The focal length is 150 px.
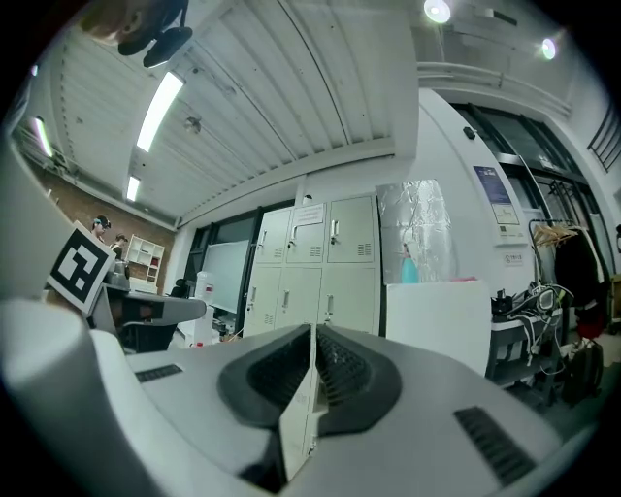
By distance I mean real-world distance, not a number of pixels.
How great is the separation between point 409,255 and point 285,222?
83.5 centimetres

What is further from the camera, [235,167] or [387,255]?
[235,167]

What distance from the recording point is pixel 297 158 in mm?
1806

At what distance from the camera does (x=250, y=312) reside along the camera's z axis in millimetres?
965

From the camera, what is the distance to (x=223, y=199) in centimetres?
245.7

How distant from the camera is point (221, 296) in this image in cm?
229.9

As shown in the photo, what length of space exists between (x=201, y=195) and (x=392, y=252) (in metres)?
3.510

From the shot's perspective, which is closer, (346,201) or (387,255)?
(387,255)

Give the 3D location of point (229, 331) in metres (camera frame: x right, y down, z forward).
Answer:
(-1.357, 1.331, 2.032)

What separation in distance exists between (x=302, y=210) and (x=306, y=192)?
80.2cm

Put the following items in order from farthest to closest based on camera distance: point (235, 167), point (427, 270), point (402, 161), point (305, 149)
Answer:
point (235, 167) → point (305, 149) → point (402, 161) → point (427, 270)

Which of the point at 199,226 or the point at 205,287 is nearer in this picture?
the point at 205,287

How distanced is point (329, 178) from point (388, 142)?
81.4 centimetres

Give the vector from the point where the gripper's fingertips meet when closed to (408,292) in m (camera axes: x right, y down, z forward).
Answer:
(0.424, 0.133, 0.456)

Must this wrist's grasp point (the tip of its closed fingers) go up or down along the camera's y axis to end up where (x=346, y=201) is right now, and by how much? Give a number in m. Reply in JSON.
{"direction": "up", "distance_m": 0.365}

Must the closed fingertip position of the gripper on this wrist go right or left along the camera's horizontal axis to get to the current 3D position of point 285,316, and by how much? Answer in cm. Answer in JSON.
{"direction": "left", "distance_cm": 15.6}

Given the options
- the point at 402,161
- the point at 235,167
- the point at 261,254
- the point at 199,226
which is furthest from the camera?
the point at 199,226

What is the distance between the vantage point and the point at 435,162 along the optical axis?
1.127 m

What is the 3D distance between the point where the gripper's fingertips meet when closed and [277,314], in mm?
868

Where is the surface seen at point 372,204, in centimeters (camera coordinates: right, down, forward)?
(35.6, -27.4, 82.2)

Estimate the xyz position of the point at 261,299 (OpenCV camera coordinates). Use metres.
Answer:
(-0.353, 0.342, 0.956)

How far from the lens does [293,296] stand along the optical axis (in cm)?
86.0

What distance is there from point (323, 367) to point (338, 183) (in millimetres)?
1714

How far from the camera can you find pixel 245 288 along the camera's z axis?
2089mm

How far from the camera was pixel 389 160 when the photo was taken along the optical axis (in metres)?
1.371

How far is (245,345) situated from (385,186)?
1.105 m

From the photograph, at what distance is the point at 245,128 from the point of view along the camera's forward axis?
1345 millimetres
